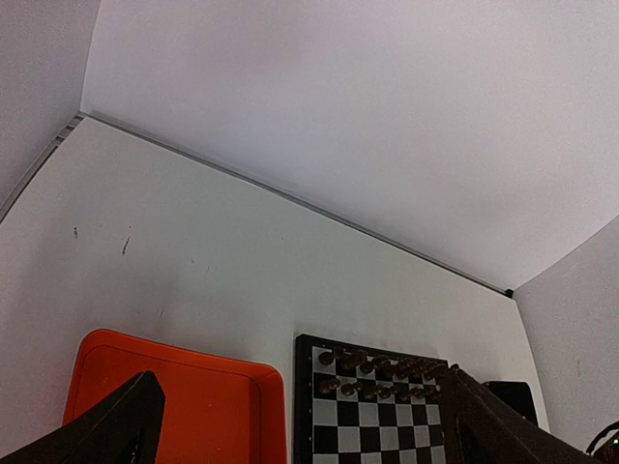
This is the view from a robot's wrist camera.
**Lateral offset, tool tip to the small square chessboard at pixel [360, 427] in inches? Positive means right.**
+2.8

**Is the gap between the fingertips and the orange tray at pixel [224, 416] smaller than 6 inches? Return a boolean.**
False

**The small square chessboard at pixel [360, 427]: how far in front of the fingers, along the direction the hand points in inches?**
5.5

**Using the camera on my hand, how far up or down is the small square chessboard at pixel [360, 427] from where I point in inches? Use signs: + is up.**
-10.6

